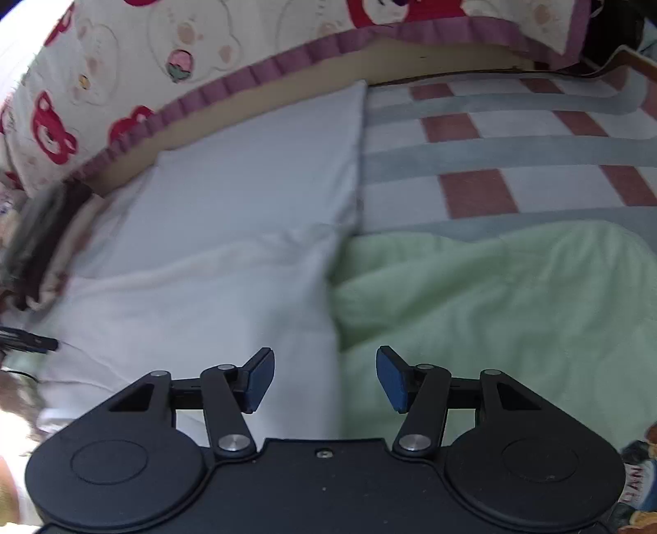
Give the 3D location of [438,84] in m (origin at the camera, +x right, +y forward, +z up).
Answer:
(0.187, 0.412, 0.335)

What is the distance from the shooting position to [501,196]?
0.25 meters

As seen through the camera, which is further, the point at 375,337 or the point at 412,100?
the point at 412,100

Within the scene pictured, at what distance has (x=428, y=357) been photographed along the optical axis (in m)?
0.17

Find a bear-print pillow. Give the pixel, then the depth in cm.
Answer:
(122, 74), 42.9 cm

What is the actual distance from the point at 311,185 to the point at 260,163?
0.13 meters

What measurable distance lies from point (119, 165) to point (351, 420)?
2.807 feet

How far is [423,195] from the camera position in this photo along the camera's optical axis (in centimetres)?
28.6

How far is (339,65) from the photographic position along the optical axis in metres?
0.44

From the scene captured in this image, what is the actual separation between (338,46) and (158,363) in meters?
0.53

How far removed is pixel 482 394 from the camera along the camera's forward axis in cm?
7.5

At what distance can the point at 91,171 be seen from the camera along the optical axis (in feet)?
2.12

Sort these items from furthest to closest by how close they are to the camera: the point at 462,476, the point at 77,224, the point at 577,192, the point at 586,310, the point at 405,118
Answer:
1. the point at 77,224
2. the point at 405,118
3. the point at 577,192
4. the point at 586,310
5. the point at 462,476

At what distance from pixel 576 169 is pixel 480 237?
0.550ft

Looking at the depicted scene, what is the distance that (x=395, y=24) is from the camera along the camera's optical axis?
340 millimetres

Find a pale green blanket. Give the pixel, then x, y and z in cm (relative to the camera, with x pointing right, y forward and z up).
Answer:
(492,321), at (10.1, 16.7, -2.3)

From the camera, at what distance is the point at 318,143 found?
16.02 inches

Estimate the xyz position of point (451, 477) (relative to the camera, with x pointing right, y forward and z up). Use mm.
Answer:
(23, 45, -36)

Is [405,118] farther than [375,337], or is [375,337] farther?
[405,118]
